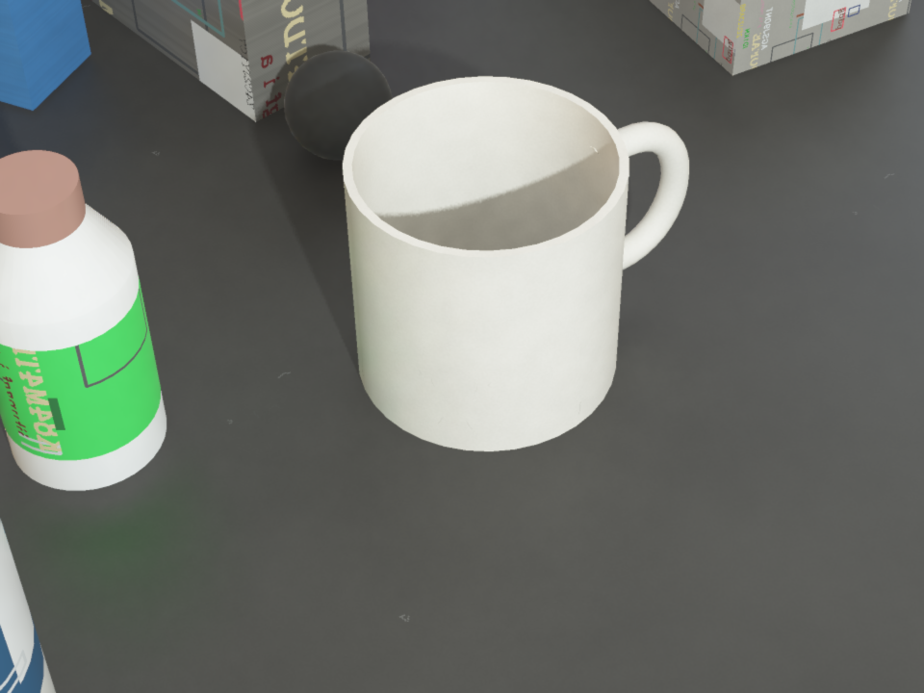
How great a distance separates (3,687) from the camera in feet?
1.48

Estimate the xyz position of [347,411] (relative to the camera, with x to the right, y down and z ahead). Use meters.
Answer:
(-0.039, 0.022, 0.596)

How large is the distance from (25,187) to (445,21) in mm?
293

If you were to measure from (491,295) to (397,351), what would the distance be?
4.7 cm

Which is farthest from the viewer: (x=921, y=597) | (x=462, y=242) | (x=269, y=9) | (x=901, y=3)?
(x=901, y=3)

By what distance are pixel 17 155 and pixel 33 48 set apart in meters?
0.20

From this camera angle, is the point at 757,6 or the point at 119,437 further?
the point at 757,6

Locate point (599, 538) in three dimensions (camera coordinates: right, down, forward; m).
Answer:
(0.044, 0.061, 0.555)

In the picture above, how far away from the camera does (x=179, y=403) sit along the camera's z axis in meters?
0.60

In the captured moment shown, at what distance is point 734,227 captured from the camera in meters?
0.66

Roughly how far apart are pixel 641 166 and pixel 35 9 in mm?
252

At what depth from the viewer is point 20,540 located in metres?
0.56

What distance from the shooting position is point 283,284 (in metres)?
0.64

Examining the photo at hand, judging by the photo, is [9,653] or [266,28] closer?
[9,653]

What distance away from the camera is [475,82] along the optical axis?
1.911 ft

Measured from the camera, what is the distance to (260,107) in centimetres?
70.7

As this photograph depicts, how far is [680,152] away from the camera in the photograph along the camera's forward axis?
0.59 meters
